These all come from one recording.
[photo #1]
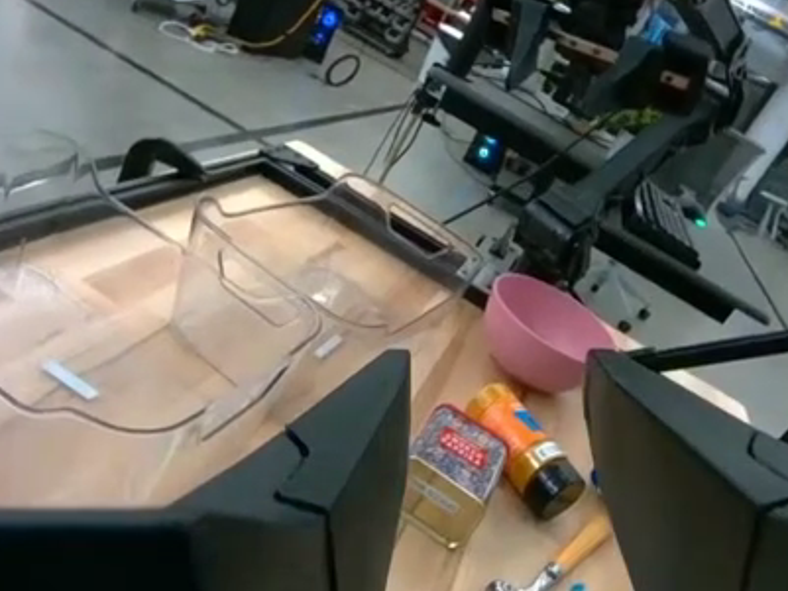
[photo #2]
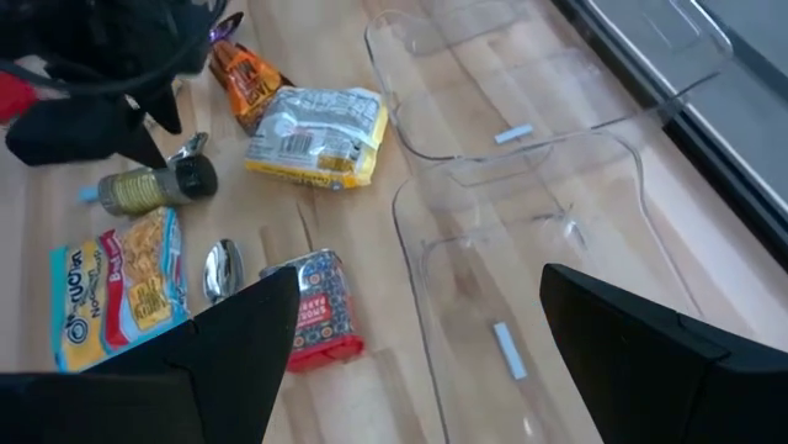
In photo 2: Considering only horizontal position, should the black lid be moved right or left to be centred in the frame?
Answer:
Right.
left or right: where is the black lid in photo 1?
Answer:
Right.
